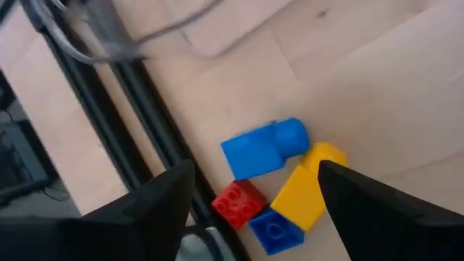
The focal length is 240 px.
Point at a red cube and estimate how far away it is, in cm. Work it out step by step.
Pixel: (237, 203)
Opposite edges: (224, 218), (254, 188)
Size in the image = √((254 - 224)² + (218 - 188)²) = 42 px
True size ≈ 3.6 cm
Distance from the camera = focal length · true size / size in the image = 240 · 3.6 / 42 = 20.6 cm
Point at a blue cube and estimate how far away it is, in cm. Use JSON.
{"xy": [275, 231], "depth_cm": 18.0}
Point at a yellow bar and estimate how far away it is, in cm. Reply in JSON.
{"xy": [308, 190], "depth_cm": 16.1}
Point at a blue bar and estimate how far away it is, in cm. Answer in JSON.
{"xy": [262, 148], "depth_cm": 16.5}
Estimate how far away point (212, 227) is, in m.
0.201
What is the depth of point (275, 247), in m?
0.183
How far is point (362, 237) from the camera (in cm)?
7.6
